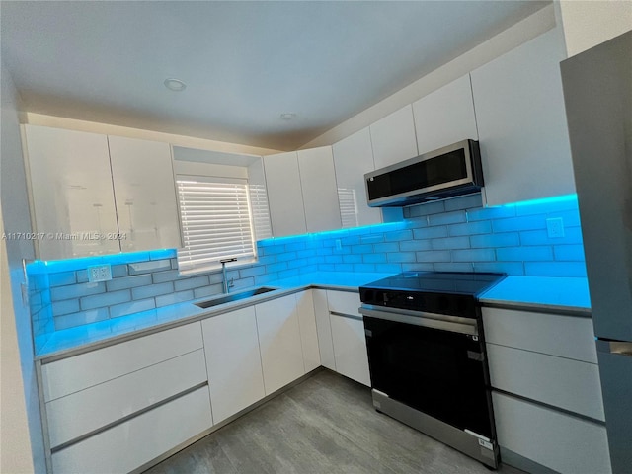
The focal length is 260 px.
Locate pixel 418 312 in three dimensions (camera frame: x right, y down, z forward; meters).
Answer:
(0.62, 0.46, 1.59)

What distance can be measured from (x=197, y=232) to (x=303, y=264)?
4.11ft

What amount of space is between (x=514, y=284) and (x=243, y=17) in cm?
205

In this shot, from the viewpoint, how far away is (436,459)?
1472 mm

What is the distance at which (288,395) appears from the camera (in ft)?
7.33

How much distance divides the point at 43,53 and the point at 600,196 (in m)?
2.43

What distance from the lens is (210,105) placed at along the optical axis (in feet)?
6.51

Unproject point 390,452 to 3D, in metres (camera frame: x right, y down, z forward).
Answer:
(0.44, 1.28, 1.55)

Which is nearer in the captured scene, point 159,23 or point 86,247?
point 159,23

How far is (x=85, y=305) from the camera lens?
1843 mm

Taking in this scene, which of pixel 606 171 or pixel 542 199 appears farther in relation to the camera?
pixel 542 199

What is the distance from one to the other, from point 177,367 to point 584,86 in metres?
2.35

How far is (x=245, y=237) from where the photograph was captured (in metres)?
2.79

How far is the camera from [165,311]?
1.98 metres

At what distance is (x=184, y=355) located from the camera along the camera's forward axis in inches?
68.1

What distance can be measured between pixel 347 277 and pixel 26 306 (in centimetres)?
210

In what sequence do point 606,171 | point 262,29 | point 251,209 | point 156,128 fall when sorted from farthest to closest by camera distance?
1. point 251,209
2. point 156,128
3. point 262,29
4. point 606,171

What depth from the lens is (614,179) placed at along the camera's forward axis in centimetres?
79

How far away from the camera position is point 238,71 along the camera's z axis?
1.64m

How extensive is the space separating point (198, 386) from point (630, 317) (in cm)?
215

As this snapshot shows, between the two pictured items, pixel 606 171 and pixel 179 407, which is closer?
pixel 606 171

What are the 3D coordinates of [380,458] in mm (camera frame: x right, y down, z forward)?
(375, 1285, 1518)

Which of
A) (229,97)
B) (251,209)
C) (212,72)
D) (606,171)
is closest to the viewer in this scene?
(606,171)
